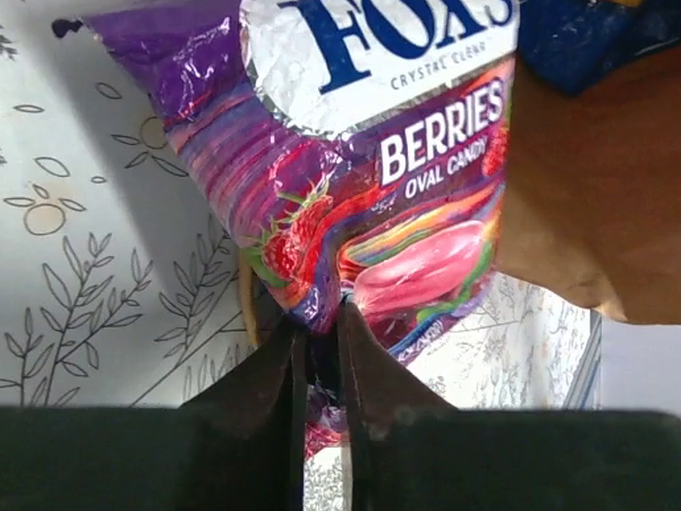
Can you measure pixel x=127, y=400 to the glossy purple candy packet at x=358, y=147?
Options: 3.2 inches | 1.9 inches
3.2 inches
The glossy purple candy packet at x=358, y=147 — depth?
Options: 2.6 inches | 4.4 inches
4.4 inches
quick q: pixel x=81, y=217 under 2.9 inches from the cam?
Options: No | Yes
No
